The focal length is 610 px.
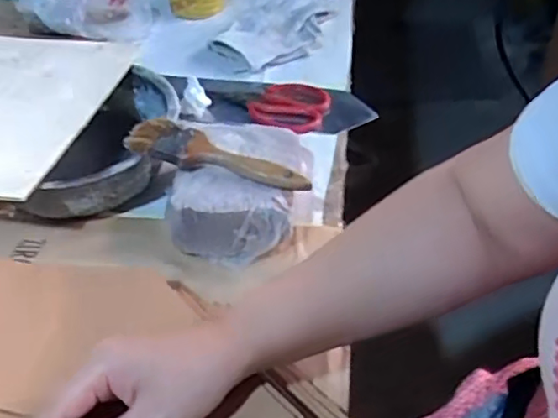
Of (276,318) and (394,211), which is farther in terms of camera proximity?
(394,211)

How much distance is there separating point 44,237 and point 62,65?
234mm

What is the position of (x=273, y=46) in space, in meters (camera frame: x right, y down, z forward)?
(-0.008, -0.225, 0.844)

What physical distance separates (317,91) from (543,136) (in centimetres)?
45.3

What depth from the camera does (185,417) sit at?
0.353 meters

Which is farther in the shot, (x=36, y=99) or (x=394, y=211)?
(x=36, y=99)

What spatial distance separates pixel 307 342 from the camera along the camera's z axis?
39.4 centimetres

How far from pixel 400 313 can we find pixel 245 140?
0.958 feet

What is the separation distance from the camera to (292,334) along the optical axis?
1.273 feet

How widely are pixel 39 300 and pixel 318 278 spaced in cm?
25.5

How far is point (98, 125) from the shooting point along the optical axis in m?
0.643

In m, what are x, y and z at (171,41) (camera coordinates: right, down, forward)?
(-0.165, -0.256, 0.930)

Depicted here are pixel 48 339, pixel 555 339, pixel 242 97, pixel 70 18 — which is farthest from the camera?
pixel 70 18

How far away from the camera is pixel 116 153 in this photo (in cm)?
61.7

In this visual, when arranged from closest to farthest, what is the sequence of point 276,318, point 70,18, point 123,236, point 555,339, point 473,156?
point 555,339
point 276,318
point 473,156
point 123,236
point 70,18

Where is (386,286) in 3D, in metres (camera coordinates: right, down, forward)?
(0.071, 0.051, 0.401)

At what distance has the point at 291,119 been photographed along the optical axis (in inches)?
29.40

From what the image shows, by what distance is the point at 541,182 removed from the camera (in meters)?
0.359

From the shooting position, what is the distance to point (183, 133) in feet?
1.939

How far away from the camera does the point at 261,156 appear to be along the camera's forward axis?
60.2 centimetres

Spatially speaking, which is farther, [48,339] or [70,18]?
[70,18]

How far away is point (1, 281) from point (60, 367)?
0.088 m

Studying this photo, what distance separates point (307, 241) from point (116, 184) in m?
0.198
